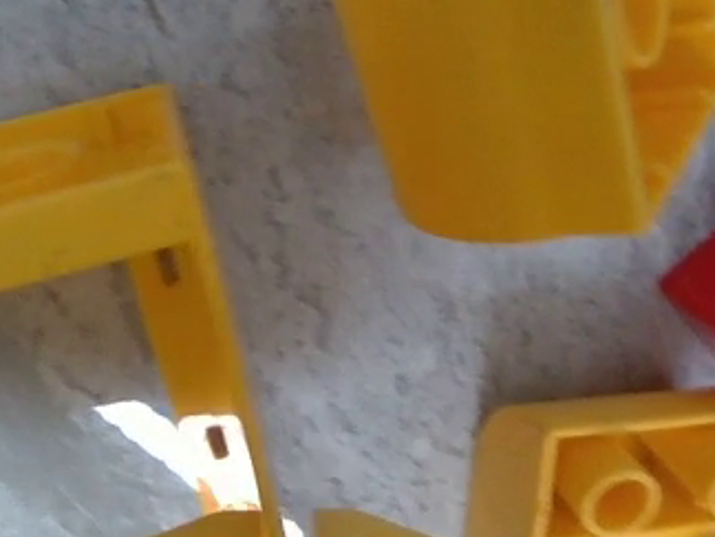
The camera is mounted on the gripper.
closer one? the spot at pixel (171, 268) / the spot at pixel (440, 460) Answer: Going with the spot at pixel (171, 268).
From the camera, how far is the spot at pixel (159, 482) in millimetres? Answer: The camera is 113 mm from the spot at pixel (159, 482).
Estimate the camera's range to the spot at pixel (513, 34). Give it in millimetres. Answer: Looks like 66 mm.
Depth reading at the spot at pixel (135, 268) in millimetres? Answer: About 99 mm.
From where this photo was taken, how far away is the spot at pixel (221, 177) in millimetres? Answer: The depth is 99 mm.
What is the depth value of the spot at pixel (581, 281) in millimetres? Answer: 117 mm.
Estimate the distance that separates the spot at pixel (159, 482) and the spot at pixel (135, 268). Give it in millimetres. Answer: Close to 31 mm.
